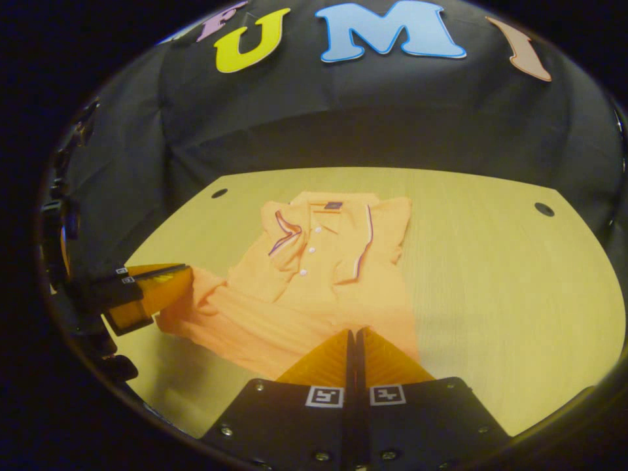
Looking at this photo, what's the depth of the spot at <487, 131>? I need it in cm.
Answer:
About 30.5 cm
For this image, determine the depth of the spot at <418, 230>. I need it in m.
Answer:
About 0.274 m
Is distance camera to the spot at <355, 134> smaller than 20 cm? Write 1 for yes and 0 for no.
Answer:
0
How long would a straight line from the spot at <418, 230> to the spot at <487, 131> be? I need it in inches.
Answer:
About 14.5 in
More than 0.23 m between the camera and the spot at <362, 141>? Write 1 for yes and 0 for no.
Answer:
1
